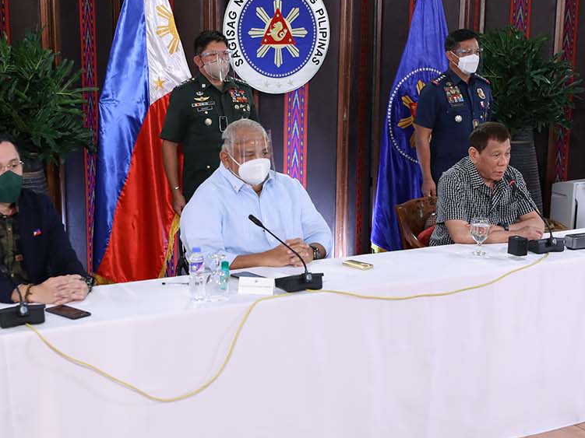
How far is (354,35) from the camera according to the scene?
555 centimetres

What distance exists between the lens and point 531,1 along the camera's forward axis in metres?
6.06

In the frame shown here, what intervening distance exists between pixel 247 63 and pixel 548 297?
107 inches

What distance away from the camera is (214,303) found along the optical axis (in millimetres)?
2559

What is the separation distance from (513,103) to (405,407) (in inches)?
125

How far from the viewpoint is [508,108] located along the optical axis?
5.60 metres

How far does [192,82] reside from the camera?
4.49 meters

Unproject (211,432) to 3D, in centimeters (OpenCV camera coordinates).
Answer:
(-23, 61, 254)

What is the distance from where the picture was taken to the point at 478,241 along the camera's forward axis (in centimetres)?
317

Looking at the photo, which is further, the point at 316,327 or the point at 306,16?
the point at 306,16

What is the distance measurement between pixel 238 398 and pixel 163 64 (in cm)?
273

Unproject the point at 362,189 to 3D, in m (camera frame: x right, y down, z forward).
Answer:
(0.46, -0.20, 5.93)

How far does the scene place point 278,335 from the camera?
2602mm

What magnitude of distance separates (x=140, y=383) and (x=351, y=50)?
3.53 m

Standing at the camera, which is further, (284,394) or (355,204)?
(355,204)

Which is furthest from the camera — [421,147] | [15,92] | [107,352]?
[421,147]

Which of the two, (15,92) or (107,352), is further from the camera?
(15,92)

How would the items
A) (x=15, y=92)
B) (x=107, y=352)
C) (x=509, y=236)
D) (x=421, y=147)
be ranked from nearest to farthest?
(x=107, y=352) < (x=509, y=236) < (x=15, y=92) < (x=421, y=147)

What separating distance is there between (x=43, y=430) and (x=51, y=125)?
2.30 metres

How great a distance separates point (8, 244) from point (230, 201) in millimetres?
763

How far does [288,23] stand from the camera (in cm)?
529

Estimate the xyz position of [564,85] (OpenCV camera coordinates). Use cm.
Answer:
(180, -88, 593)

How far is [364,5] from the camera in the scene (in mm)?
5725
